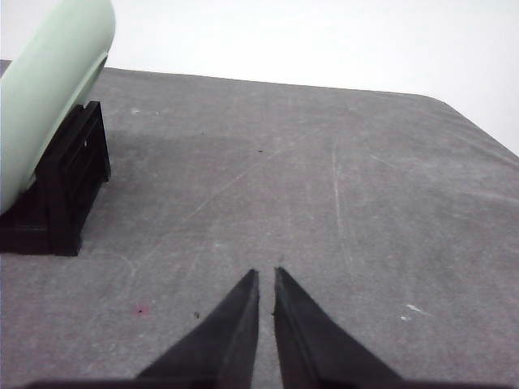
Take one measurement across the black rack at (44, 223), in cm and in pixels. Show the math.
Physical size: about 13.5 cm
Edge pixels: (31, 253), (94, 101)
Size in the image = sqrt((94 - 31)^2 + (253 - 101)^2) = 165 px
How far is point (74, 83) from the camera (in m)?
0.221
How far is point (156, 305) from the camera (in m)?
0.248
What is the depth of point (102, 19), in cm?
23.8
